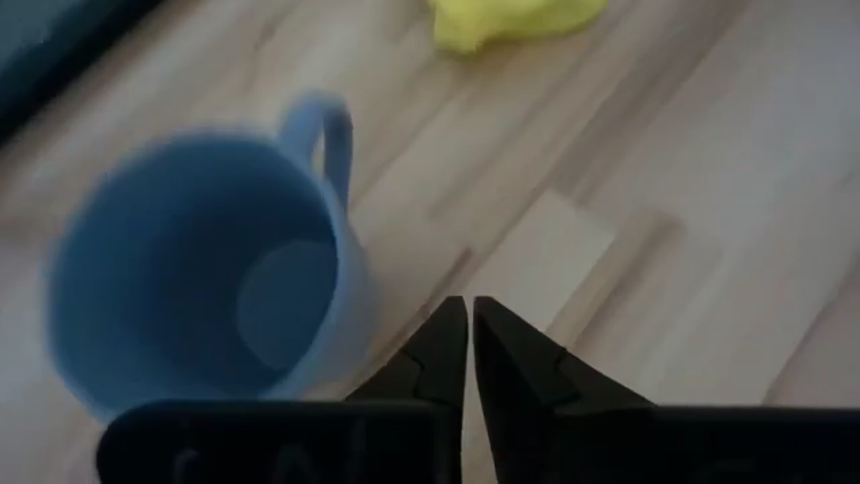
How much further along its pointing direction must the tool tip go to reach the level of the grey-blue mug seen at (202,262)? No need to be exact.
3 inches

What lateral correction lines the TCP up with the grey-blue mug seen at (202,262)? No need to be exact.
left by 4 inches

